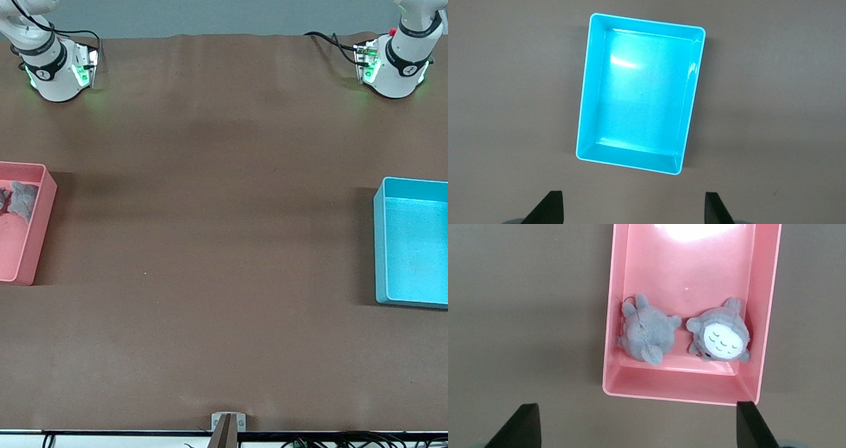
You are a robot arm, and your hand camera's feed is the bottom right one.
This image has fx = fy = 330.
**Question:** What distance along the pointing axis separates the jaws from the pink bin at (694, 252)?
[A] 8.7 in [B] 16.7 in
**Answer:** B

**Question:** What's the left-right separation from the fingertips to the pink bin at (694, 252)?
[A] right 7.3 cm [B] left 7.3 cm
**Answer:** A

